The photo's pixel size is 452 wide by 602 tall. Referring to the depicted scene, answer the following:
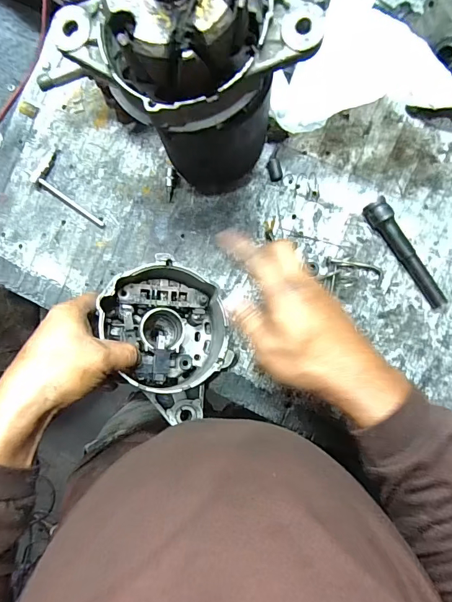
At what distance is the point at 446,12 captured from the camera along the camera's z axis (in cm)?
38.1

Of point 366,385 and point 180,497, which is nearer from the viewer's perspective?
point 180,497

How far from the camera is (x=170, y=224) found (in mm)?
448

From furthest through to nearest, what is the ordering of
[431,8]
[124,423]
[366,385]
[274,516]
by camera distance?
[124,423]
[431,8]
[366,385]
[274,516]

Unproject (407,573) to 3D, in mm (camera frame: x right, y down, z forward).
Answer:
(110, 168, 244)

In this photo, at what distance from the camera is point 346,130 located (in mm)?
447

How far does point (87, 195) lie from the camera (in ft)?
1.485

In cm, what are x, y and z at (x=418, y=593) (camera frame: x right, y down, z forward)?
(11.5, 17.7, 23.9)

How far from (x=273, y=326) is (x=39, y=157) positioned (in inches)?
13.88

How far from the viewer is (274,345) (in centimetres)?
30.3

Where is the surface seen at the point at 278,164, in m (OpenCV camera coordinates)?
(0.055, -0.147, 0.440)

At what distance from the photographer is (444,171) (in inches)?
17.36

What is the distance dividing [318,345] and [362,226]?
0.203m

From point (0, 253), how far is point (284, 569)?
43.9 centimetres

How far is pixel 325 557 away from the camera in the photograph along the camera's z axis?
0.696ft

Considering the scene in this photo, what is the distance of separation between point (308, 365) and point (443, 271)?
234 millimetres

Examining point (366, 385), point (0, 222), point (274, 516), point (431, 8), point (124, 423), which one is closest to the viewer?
point (274, 516)

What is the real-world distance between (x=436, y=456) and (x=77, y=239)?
40.2cm

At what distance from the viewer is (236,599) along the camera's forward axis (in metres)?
0.190

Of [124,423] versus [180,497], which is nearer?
[180,497]

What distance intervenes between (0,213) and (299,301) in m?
0.376

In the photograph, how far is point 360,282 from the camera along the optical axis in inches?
17.25

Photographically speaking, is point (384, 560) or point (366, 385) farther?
point (366, 385)
